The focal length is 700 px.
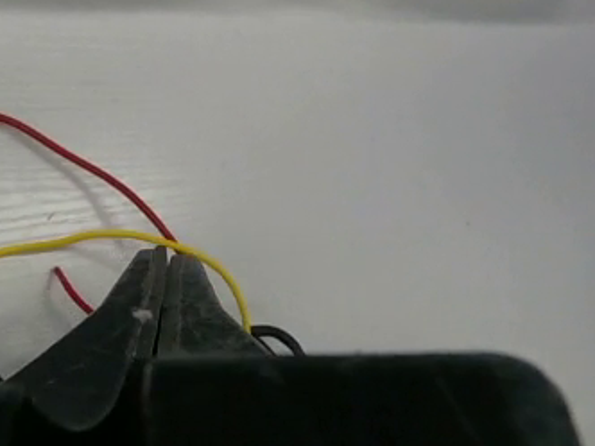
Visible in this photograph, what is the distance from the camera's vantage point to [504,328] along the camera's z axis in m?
0.43

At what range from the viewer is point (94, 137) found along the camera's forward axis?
0.28m

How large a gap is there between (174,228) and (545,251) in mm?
262

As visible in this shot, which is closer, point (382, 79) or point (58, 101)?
point (58, 101)

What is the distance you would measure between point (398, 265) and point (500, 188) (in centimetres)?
10.3

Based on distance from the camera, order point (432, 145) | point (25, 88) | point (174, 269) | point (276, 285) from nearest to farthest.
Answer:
point (174, 269) → point (25, 88) → point (276, 285) → point (432, 145)

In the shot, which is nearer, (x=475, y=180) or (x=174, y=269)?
(x=174, y=269)

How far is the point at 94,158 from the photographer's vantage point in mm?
282

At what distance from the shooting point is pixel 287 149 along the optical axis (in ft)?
1.13

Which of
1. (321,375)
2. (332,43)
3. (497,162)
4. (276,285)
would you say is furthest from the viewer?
(497,162)

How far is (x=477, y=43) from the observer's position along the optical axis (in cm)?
45.0

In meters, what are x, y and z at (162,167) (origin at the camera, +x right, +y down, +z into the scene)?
(-0.059, -0.024, 0.301)

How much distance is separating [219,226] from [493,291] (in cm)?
18.9

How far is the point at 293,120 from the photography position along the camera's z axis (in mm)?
350

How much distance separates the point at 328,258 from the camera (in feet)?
1.16

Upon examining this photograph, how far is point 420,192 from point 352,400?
0.37m

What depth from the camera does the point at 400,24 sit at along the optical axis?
40.8 cm

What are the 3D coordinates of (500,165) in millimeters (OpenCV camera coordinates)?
(122, -36, 447)

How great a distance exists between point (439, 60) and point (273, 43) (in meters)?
0.12

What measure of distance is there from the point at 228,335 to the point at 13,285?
0.19m

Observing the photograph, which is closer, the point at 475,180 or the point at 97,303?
the point at 97,303

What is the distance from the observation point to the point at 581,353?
0.47 m

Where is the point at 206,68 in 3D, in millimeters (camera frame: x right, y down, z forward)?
(-42, -72, 322)
